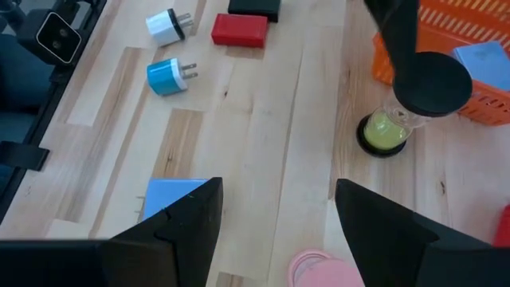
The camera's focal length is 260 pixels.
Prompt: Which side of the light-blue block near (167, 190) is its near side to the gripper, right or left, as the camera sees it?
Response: Right

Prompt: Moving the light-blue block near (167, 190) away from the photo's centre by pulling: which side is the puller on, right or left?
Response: Left

